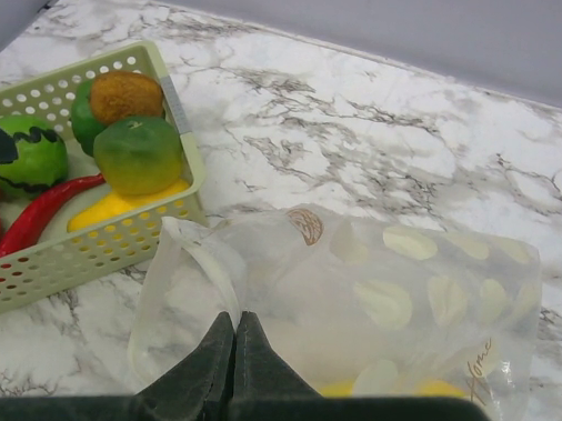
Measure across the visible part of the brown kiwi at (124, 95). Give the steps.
Real size ≈ 6.4 cm
Endpoints: (90, 101), (161, 89)
Size in the image = √((161 − 90)² + (101 − 89)²) = 72 px
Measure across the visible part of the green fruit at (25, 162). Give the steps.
Real size ≈ 7.8 cm
Endpoints: (25, 116), (25, 197)
Size in the image = 197 − 116 = 81 px
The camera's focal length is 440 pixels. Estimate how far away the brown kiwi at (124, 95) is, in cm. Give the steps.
Depth = focal length × real size ÷ size in the image = 440 × 6.4 ÷ 72 = 39.1 cm
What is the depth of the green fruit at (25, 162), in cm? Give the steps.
Depth = focal length × real size ÷ size in the image = 440 × 7.8 ÷ 81 = 42.4 cm
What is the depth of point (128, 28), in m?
0.589
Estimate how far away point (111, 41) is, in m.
0.580
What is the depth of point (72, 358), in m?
0.383
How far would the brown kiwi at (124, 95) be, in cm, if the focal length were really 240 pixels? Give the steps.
Depth = focal length × real size ÷ size in the image = 240 × 6.4 ÷ 72 = 21.3 cm
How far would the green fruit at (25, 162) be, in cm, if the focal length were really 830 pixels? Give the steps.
Depth = focal length × real size ÷ size in the image = 830 × 7.8 ÷ 81 = 79.9 cm
